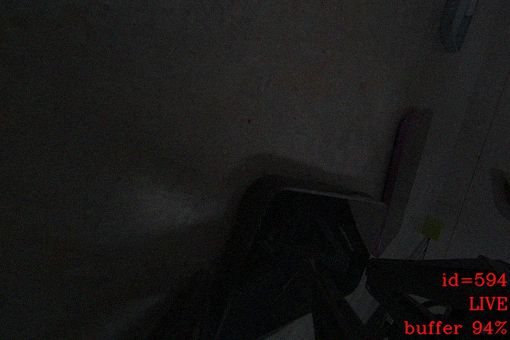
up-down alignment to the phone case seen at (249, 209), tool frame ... 0.9 inches up
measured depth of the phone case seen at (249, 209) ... 3.8 inches
